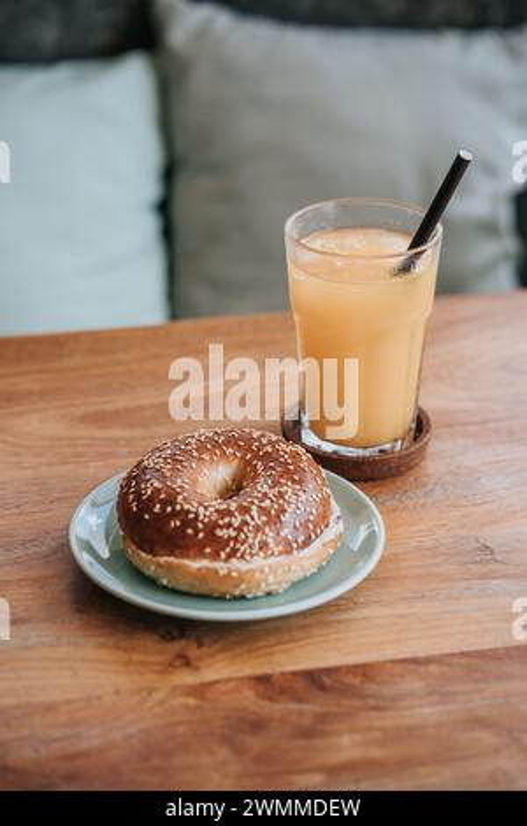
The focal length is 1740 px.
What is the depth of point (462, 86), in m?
1.493
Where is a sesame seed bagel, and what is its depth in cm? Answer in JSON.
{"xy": [227, 514], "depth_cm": 91.0}
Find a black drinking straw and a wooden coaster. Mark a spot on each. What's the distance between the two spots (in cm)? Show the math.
Black drinking straw: at (436, 210), depth ≈ 100.5 cm
Wooden coaster: at (369, 461), depth ≈ 103.1 cm
Gap in the image plane ≈ 15.0 cm
Depth gap = 103.1 - 100.5 = 2.6 cm
Total distance = sqrt(gap in the image plane^2 + depth gap^2) = sqrt(15.0^2 + 2.6^2) = 15.2 cm
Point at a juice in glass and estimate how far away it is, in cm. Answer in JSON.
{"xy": [360, 317], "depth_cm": 103.9}
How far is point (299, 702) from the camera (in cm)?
86.2
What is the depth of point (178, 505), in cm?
91.6
